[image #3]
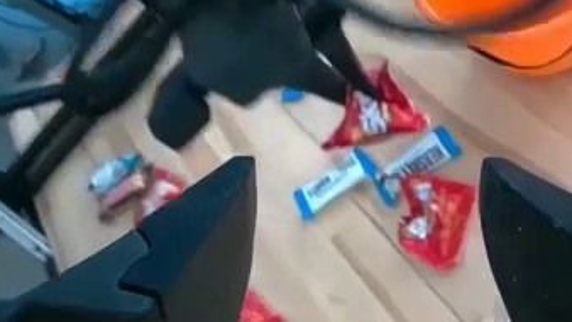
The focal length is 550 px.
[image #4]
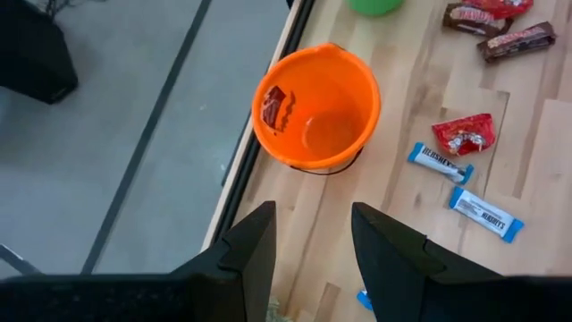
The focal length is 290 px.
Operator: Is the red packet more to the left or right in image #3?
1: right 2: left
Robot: 1
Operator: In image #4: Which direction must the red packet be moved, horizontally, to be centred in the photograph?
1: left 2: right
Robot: 1
